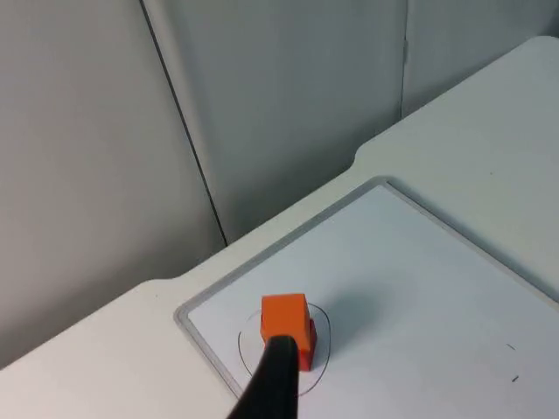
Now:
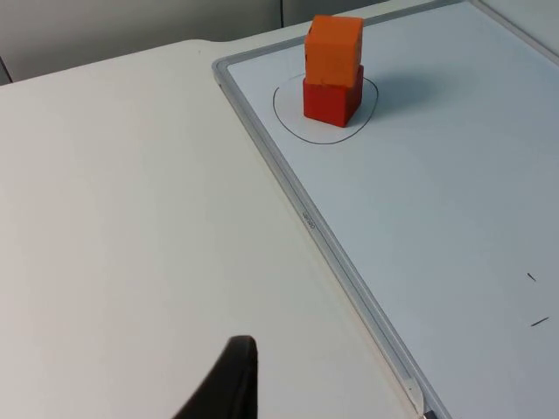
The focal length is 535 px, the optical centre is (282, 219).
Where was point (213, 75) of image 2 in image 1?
[176, 327]
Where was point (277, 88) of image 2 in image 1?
[240, 333]
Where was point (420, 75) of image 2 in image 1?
[362, 290]
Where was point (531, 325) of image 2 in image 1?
out of view
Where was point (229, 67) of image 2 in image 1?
[190, 315]
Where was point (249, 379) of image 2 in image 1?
on the gripper
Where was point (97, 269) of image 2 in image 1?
out of view
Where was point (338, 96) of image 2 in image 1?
[300, 357]
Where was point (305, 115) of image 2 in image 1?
hidden
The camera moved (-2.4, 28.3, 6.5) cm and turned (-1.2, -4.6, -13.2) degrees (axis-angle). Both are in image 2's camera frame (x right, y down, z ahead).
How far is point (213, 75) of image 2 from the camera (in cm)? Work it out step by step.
Same point in image 1: (176, 327)
Lens distortion: small
Corrected for the turn = (176, 327) rotated by (1.2, 4.6, 13.2) degrees = (200, 292)
Parallax in y = 292 - 75 = 217 px
Pixels from centre = 292 - 219 = 73 px
Depth = (focal length * move down - pixels from centre * move ahead) / parallax = (535 * 28.3 - 73 * 6.5) / 217 = (15140.5 - 474.5) / 217 = 14666 / 217 = 67.6 cm
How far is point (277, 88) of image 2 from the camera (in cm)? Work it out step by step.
Same point in image 1: (240, 333)
Lens distortion: small
Corrected for the turn = (240, 333) rotated by (1.2, 4.6, 13.2) degrees = (259, 313)
Parallax in y = 313 - 88 = 225 px
Pixels from centre = 313 - 219 = 94 px
Depth = (focal length * move down - pixels from centre * move ahead) / parallax = (535 * 28.3 - 94 * 6.5) / 225 = (15140.5 - 611) / 225 = 14529.5 / 225 = 64.6 cm
